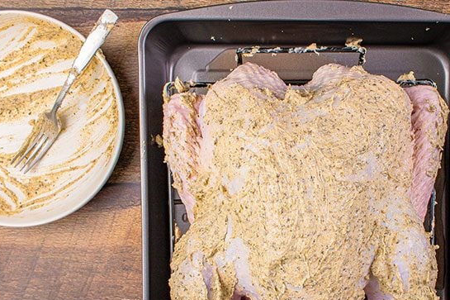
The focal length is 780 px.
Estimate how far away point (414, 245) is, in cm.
69.2
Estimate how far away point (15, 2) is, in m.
0.84
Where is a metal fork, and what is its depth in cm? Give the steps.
Pixel: (51, 118)
Edges: (21, 171), (111, 11)
Size in the image = √((111 - 21)² + (171 - 11)²) = 184 px
Actual size ≈ 19.3 cm
Depth = focal length × actual size / size in the image = 780 × 19.3 / 184 = 81.8 cm
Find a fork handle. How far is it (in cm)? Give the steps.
Pixel: (87, 53)
Edges: (51, 111), (112, 11)
Size in the image = √((112 - 51)² + (111 - 11)²) = 117 px
Actual size ≈ 11.9 cm
Depth = focal length × actual size / size in the image = 780 × 11.9 / 117 = 79.3 cm
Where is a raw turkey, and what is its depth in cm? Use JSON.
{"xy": [305, 224], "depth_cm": 66.4}
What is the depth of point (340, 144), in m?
0.68
